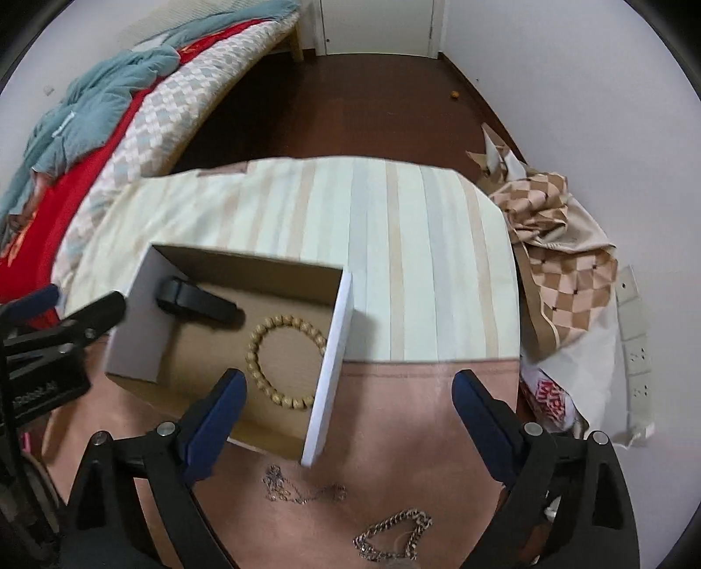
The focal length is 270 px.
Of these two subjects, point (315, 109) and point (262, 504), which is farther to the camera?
point (315, 109)

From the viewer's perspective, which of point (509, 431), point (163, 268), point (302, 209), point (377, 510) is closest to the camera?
point (509, 431)

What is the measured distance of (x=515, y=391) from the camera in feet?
0.637

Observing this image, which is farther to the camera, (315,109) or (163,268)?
(315,109)

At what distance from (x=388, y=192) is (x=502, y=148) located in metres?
0.606

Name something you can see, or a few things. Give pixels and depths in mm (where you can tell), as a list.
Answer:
- open cardboard box (332, 345): 146 mm
- thin chain necklace (276, 485)
- striped cloth (394, 244): 247 mm
- wooden bead bracelet (284, 363)
- pink cloth (416, 416): 193 mm
- thick chain bracelet (394, 539)

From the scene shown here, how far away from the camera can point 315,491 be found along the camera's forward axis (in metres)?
0.172

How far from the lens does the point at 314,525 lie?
160 mm

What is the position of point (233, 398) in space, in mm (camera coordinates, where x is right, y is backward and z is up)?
(-44, -92, -39)

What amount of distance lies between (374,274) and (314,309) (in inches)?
2.40

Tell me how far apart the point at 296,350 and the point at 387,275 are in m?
0.100

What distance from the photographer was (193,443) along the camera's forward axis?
6.2cm

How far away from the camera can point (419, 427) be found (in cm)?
18.9

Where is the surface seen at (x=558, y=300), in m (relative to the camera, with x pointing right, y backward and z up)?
(0.464, -0.465, -0.006)

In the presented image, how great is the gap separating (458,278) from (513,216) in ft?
1.199

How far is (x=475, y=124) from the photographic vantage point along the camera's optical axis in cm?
101.2

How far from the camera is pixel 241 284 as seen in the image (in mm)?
220

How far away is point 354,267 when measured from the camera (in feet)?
0.791
